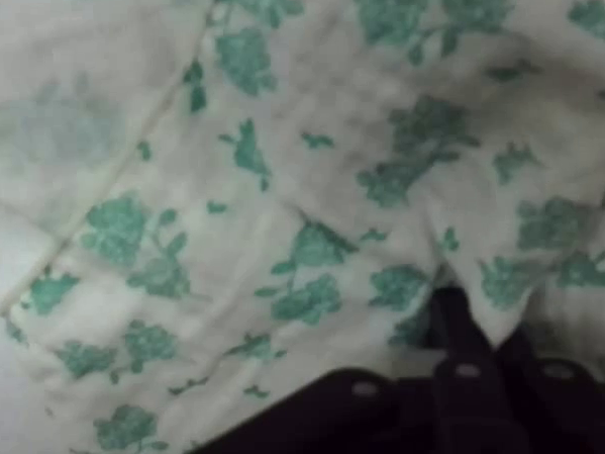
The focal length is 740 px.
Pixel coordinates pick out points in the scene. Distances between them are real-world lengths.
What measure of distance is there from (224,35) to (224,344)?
6.7cm

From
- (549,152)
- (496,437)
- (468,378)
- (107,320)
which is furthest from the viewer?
(107,320)

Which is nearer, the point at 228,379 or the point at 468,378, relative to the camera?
the point at 468,378

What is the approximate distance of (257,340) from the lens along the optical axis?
168mm

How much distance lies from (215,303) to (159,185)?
0.028 m

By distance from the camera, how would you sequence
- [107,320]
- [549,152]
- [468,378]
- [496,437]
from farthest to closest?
[107,320] → [549,152] → [468,378] → [496,437]

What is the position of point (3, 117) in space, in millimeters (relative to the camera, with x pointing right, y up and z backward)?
(-61, 22, -156)

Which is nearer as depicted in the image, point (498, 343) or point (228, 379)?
point (498, 343)

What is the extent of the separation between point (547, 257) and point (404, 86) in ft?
0.150

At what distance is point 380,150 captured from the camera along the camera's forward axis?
0.153 metres

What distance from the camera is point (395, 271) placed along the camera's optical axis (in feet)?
0.527

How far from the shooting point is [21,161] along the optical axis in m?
0.160

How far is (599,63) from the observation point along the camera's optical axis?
0.454 ft

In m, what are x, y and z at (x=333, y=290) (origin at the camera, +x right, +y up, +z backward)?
(0.007, -0.014, -0.161)

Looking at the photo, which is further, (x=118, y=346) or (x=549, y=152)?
(x=118, y=346)

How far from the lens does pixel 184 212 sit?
16.0cm

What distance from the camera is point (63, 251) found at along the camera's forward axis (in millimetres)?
167

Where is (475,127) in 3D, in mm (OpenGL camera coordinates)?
(35, 20, -151)

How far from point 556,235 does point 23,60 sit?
4.43 inches

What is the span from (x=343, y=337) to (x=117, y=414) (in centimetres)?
5.9

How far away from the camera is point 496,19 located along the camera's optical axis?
13.9 centimetres

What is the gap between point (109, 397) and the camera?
0.176 m
